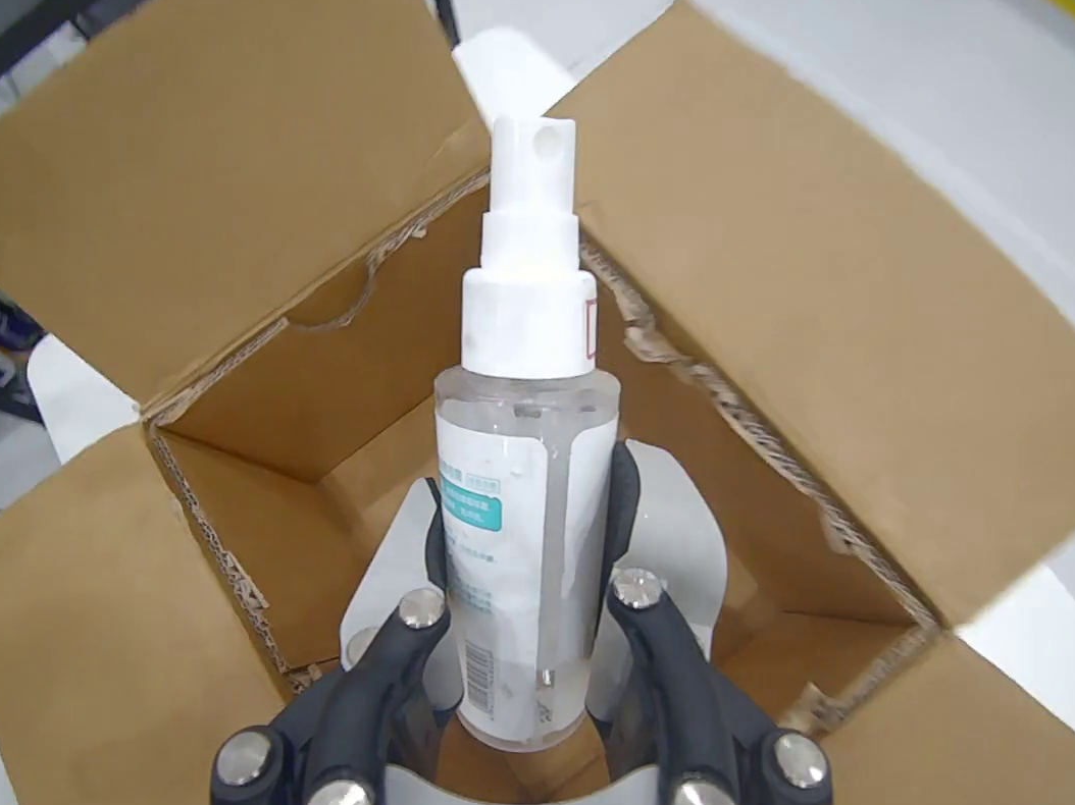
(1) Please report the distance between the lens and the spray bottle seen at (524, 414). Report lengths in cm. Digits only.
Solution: 9.4
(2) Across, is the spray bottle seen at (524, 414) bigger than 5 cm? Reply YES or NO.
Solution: NO
